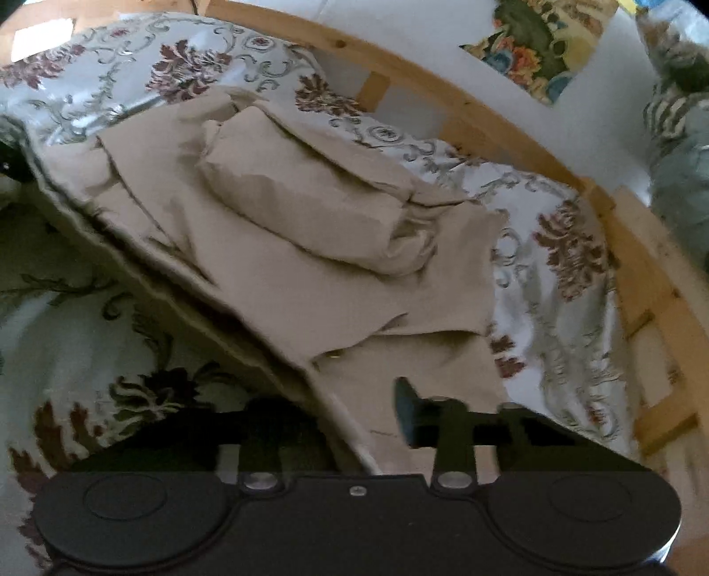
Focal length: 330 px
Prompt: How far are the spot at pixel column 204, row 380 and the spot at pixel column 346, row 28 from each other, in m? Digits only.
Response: 0.751

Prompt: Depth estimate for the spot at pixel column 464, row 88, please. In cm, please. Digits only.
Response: 57.6

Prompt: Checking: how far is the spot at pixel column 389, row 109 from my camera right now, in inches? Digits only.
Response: 23.7

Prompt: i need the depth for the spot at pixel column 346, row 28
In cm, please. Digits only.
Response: 54.2

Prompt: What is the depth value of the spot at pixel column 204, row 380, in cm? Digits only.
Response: 19.3

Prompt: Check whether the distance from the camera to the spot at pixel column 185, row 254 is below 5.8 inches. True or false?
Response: False.

